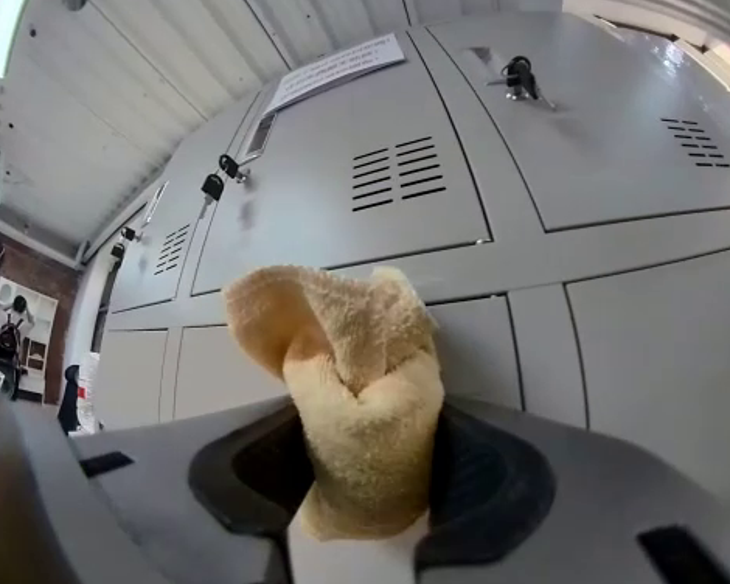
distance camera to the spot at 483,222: 12.1 cm.
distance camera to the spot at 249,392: 14.4 cm.
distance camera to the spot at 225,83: 98.6 cm.
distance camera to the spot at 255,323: 9.1 cm.
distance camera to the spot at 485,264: 11.4 cm.
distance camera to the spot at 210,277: 19.6 cm.
